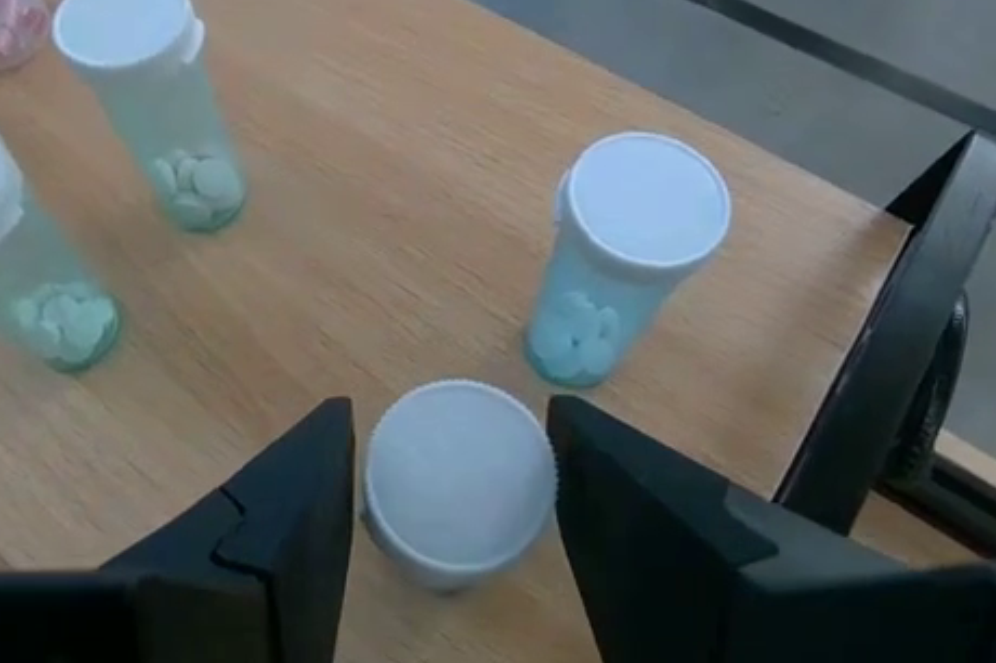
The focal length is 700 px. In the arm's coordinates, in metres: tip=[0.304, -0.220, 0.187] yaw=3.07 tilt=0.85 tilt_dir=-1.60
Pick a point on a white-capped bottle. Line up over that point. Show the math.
White-capped bottle: at (457, 482)
Going straight down, the gripper lands at: (462, 423)
Gap right in the picture ≈ -0.002 m
Gap up in the picture ≈ -0.012 m
Picture right, in the arm's axes = (cos(yaw), sin(yaw)) = (cos(3.07), sin(3.07)) = (-0.997, 0.072)
Picture up, in the arm's axes = (-sin(yaw), cos(yaw)) = (-0.072, -0.997)
Move = gap right × picture right + gap up × picture up = -0.002 × (-0.997, 0.072) + (-0.012) × (-0.072, -0.997) = (0.003, 0.012) m
Goal = tip + move = (0.304, -0.220) + (0.003, 0.012) = (0.307, -0.208) m
Distance to move = √(0.003² + 0.012²) = 0.012 m
Lined up before moving (within 0.02 m)? 0.012 < 0.02, so yes
